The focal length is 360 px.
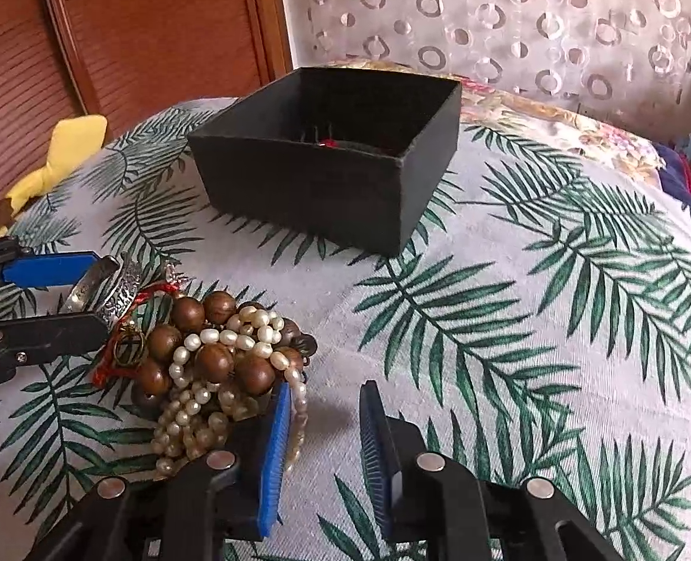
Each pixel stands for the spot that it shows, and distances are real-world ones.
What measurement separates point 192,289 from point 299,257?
0.059 metres

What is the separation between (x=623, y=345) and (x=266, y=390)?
162mm

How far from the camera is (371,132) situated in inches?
10.01

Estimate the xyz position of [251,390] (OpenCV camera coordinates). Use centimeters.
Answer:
(-3.1, 3.6, 11.2)

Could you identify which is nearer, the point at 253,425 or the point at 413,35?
the point at 253,425

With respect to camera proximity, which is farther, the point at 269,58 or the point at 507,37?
the point at 507,37

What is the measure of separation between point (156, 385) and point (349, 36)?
2.257 m

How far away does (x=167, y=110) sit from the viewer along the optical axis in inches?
15.77

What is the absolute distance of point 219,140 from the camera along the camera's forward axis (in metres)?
0.172

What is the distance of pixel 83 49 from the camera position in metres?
0.567

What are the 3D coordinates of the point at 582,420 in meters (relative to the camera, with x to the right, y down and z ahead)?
(0.097, 0.054, 0.115)

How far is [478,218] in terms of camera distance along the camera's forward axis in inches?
7.79

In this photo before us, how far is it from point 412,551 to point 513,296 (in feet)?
0.391

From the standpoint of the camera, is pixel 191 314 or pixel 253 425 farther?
pixel 191 314

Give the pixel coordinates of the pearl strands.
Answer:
(198, 424)

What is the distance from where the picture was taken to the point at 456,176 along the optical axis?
22.8 cm

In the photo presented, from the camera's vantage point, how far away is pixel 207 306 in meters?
0.124

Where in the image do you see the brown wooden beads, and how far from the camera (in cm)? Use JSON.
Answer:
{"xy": [210, 353], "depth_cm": 11.1}

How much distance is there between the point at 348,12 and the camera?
1685mm
